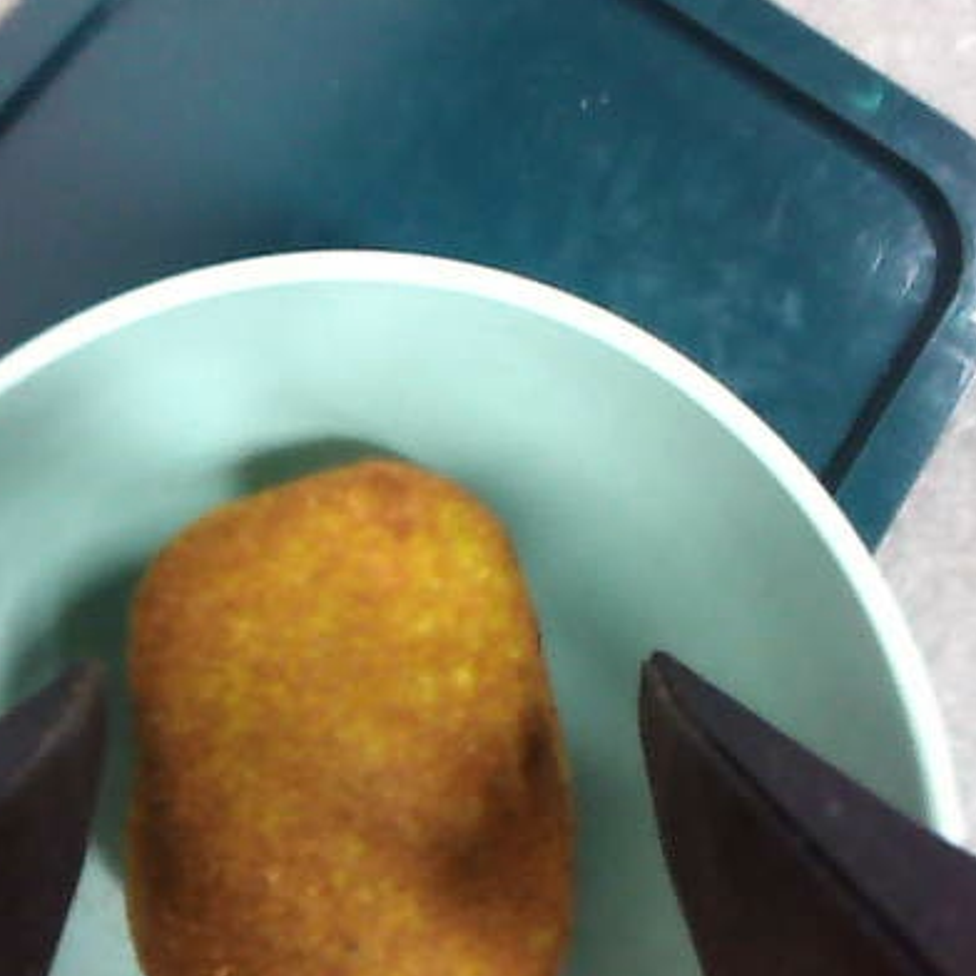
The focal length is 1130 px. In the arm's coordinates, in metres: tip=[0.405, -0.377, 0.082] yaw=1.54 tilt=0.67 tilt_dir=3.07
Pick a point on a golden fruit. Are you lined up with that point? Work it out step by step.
Golden fruit: at (349, 750)
Going straight down, the gripper lands at: (386, 691)
Gap right in the image ≈ -0.004 m
Gap up in the image ≈ -0.006 m
Image right, in the arm's axes = (cos(yaw), sin(yaw)) = (cos(1.54), sin(1.54)) = (0.031, 1.000)
Image up, in the arm's axes = (-sin(yaw), cos(yaw)) = (-1.000, 0.031)
Move = gap right × image right + gap up × image up = -0.004 × (0.031, 1.000) + (-0.006) × (-1.000, 0.031) = (0.006, -0.004) m
Goal = tip + move = (0.405, -0.377) + (0.006, -0.004) = (0.411, -0.381) m
Distance to move = √(0.006² + (-0.004)²) = 0.007 m
Lined up (within 0.02 m)? 0.007 < 0.02, so yes
